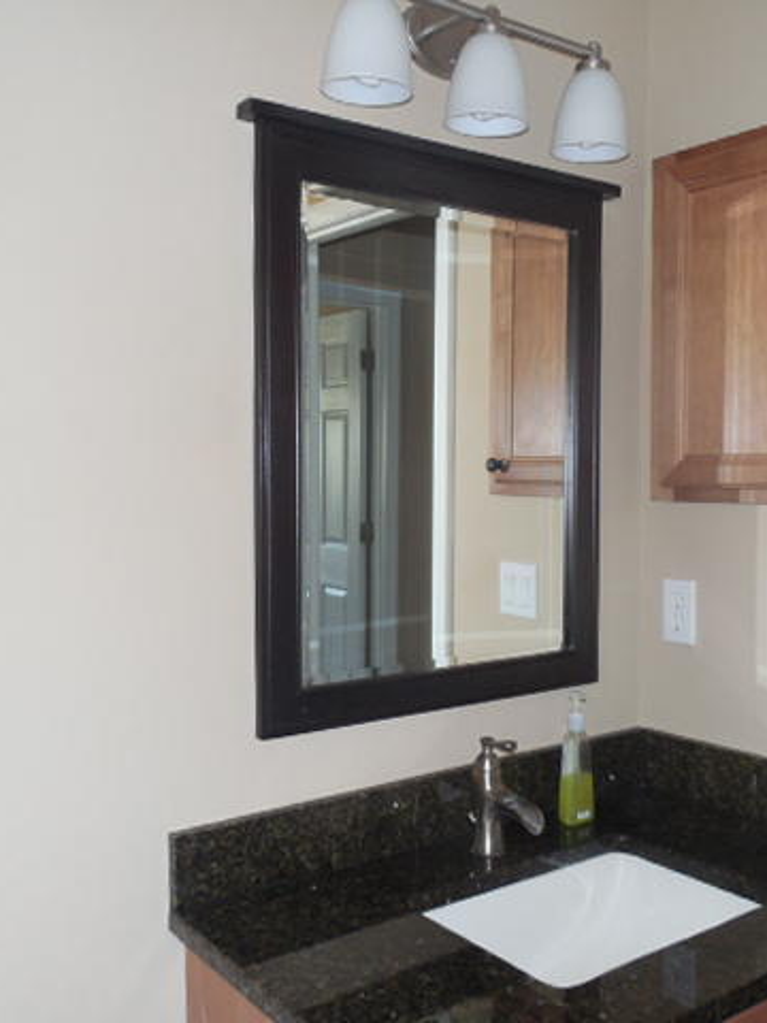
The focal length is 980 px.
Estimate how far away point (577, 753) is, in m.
1.64
